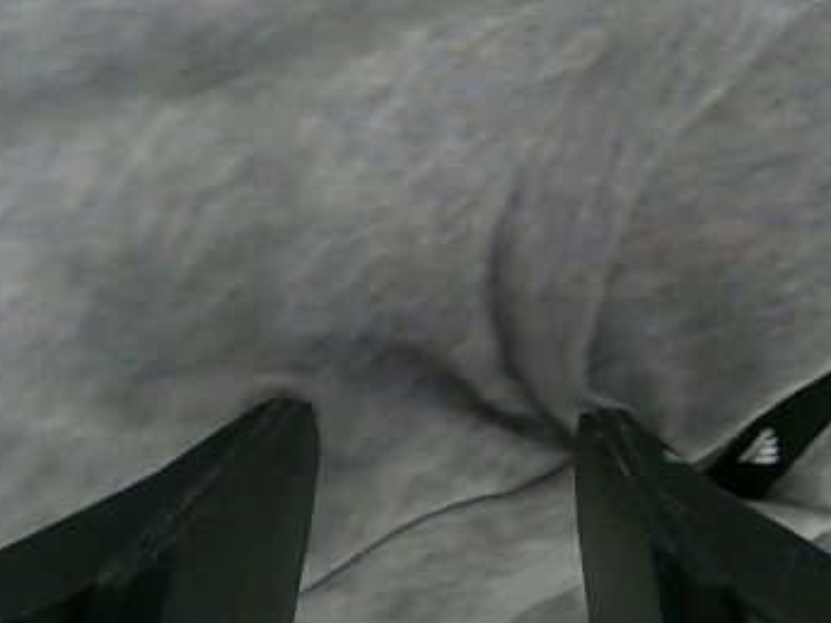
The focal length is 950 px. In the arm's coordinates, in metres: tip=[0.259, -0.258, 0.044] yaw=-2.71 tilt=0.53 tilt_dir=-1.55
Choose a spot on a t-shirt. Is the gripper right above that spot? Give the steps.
T-shirt: at (462, 85)
Spot straight below the gripper: (441, 423)
Offset right in the image ≈ 0.006 m
Offset up in the image ≈ 0.050 m
Image right, in the arm's axes = (cos(yaw), sin(yaw)) = (cos(-2.71), sin(-2.71)) = (-0.908, -0.418)
Image up, in the arm's axes = (-sin(yaw), cos(yaw)) = (0.418, -0.908)
Move = offset right · image right + offset up · image up = 0.006 · (-0.908, -0.418) + 0.050 · (0.418, -0.908) = (0.015, -0.048) m
Target = tip + move = (0.259, -0.258) + (0.015, -0.048) = (0.274, -0.306) m
Length of the move = √(0.015² + (-0.048)²) = 0.050 m
Lined up (within 0.02 m)? 0.050 ≥ 0.02, so no
